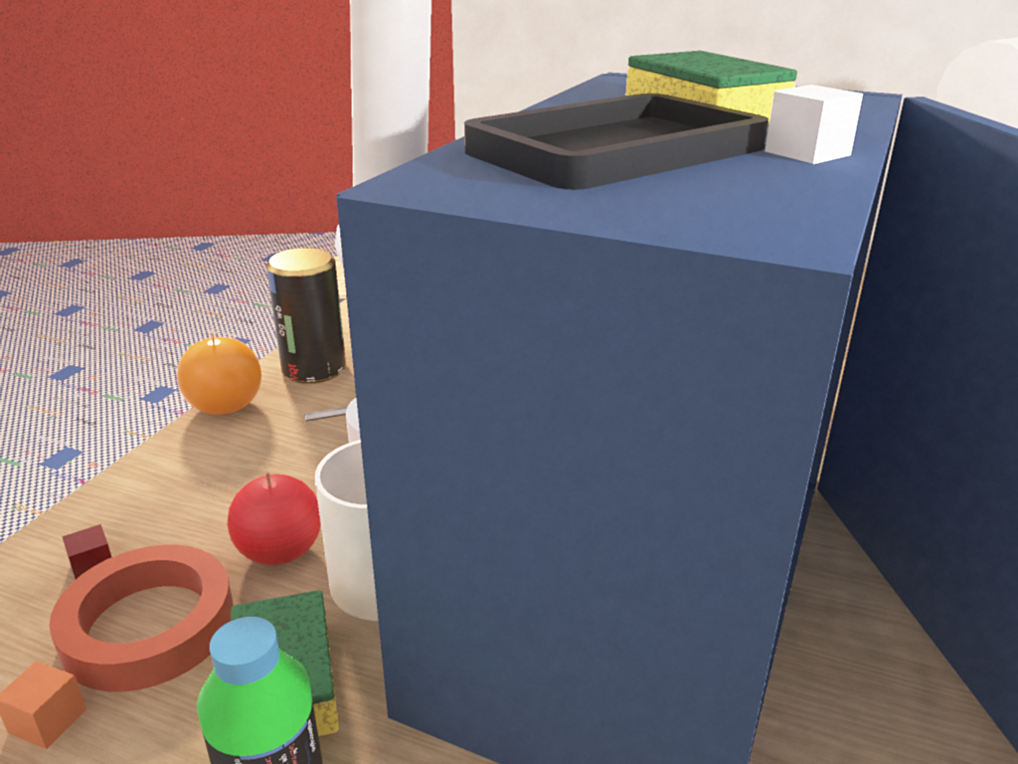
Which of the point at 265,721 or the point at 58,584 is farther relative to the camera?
the point at 58,584

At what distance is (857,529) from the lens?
2.070 feet

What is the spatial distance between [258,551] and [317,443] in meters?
0.18

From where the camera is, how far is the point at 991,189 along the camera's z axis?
18.34 inches

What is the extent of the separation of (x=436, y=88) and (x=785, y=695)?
3.55m

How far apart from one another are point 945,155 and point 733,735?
0.36 m

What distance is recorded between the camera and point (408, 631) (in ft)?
1.48

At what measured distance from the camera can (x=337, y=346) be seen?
2.772ft

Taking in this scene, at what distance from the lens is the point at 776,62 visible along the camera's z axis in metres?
1.06

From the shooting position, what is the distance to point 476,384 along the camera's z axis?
1.171 feet

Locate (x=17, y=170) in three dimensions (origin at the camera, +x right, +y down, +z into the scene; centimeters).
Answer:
(-214.8, -92.3, 367.9)

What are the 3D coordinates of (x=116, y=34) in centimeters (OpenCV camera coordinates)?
(-161.3, -142.9, 346.3)

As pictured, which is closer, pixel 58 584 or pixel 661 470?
pixel 661 470

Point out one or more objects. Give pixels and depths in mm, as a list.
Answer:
- cube [812, 123]: 389 mm
- sponge [710, 79]: 444 mm

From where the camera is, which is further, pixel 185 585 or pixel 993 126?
pixel 185 585

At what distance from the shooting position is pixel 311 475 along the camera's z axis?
0.71m

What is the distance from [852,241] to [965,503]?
0.28m

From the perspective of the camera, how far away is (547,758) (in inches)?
17.72
